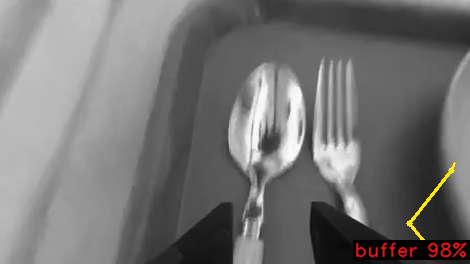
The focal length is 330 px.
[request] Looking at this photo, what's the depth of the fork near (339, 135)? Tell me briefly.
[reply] The fork near (339, 135) sits about 187 millimetres away.
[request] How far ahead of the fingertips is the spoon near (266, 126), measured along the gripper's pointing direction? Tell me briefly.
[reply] Still 75 millimetres.
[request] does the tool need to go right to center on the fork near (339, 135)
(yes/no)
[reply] yes
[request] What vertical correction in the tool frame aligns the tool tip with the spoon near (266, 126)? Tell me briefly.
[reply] 10 millimetres up relative to the gripper axis.
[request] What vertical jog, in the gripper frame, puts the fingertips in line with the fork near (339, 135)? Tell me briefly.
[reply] Looks like 2 millimetres up.
